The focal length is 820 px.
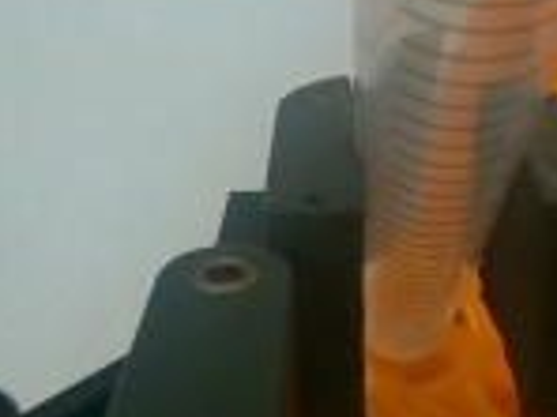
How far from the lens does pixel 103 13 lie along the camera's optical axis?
25.9cm

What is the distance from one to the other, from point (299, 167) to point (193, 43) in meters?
0.17

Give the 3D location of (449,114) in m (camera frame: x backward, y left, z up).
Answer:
(-0.070, -0.015, 0.008)

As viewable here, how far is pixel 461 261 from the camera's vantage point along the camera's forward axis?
9.3 centimetres

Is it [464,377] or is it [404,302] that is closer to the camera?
[404,302]

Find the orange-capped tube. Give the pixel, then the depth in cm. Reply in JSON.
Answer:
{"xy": [468, 84], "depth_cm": 6.6}

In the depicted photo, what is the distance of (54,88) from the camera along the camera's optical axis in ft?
0.80

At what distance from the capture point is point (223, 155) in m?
0.22

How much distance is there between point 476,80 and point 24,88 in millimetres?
204

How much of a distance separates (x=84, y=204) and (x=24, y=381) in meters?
0.05

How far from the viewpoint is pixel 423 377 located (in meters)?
0.13

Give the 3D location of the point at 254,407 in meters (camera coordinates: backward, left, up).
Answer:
(-0.059, 0.002, -0.014)

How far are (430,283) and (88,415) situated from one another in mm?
44

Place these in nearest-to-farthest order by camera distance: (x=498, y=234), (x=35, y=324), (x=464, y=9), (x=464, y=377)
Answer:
(x=464, y=9)
(x=498, y=234)
(x=464, y=377)
(x=35, y=324)

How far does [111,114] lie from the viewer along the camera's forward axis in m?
0.23

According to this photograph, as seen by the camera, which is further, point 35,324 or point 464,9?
point 35,324

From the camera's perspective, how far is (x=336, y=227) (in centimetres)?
7.8

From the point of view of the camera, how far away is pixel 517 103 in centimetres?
6.9
